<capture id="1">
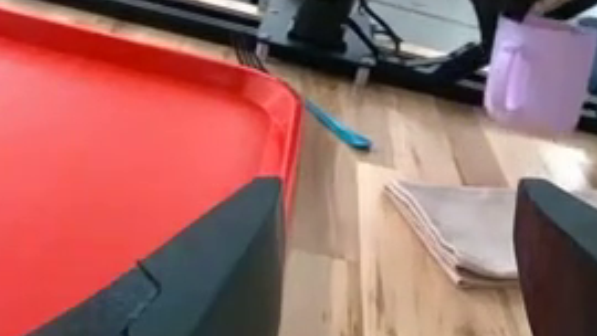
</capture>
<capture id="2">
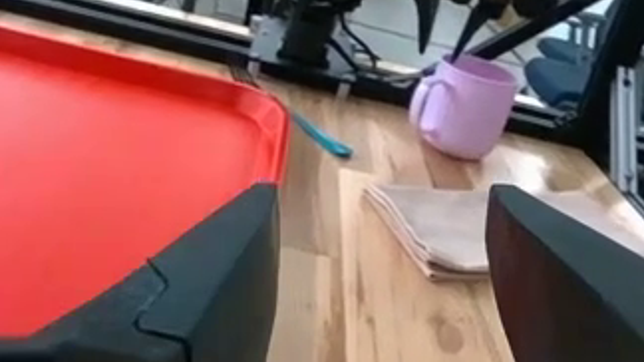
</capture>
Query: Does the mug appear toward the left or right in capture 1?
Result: right
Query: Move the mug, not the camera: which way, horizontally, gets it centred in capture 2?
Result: left
